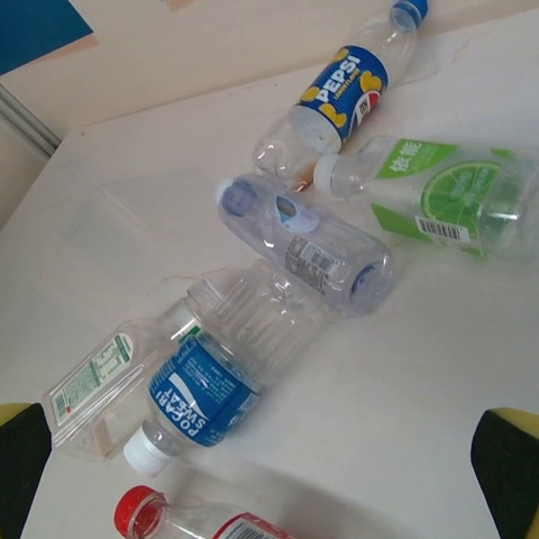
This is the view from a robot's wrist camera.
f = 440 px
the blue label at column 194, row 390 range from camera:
27.1 centimeters.
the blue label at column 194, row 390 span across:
5.9 centimeters.
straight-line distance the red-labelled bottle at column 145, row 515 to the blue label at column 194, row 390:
8.0 centimeters.
